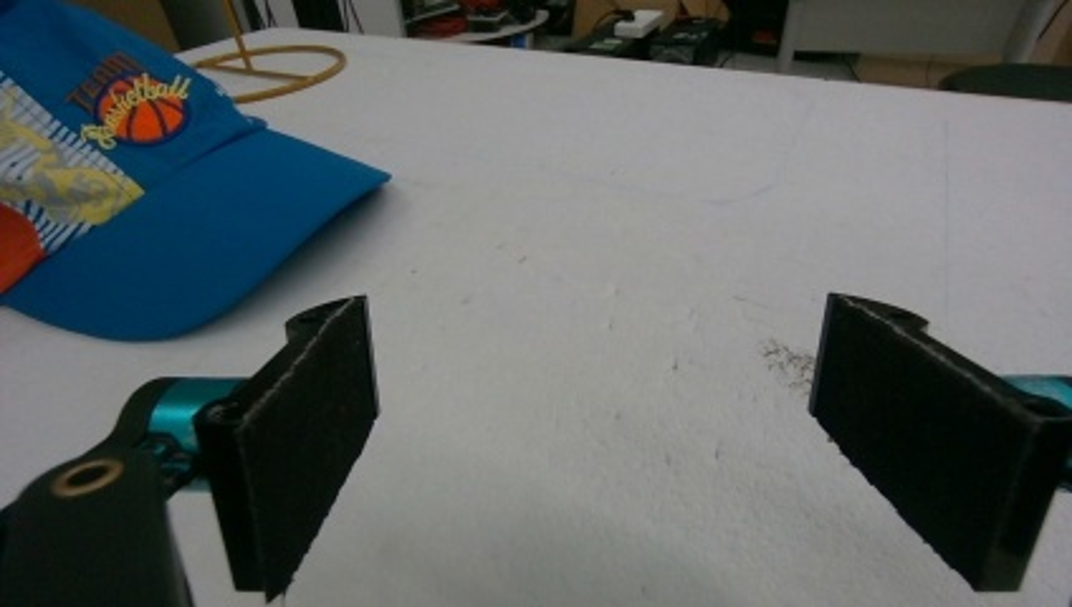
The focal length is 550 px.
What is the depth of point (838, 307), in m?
0.094
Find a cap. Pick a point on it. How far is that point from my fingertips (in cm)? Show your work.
Where the fingertips would meet: at (579, 334), depth ≈ 11.2 cm
Cap: at (165, 198), depth ≈ 21.5 cm
Ahead = object depth − fingertip depth = 21.5 − 11.2 = 10.3 cm
Right of the fingertips ≈ -15.5 cm
Down from the fingertips ≈ -4.8 cm
Straight-line distance = √(ahead² + right² + down²) = √(10.3² + (-15.5)² + (-4.8)²) = 19.2 cm
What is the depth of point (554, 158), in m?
0.299
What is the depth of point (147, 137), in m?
0.223
